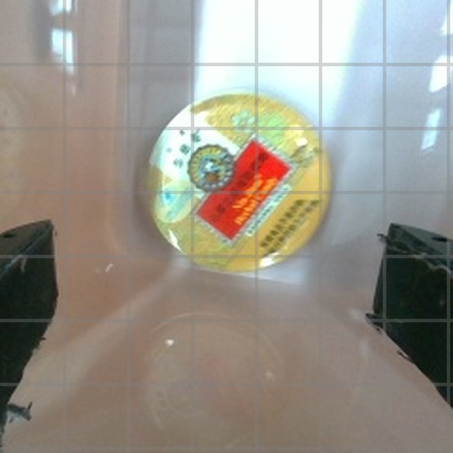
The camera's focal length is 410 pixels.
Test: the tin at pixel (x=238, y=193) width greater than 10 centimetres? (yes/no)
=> No.
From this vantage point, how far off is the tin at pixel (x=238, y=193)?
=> About 16 centimetres.
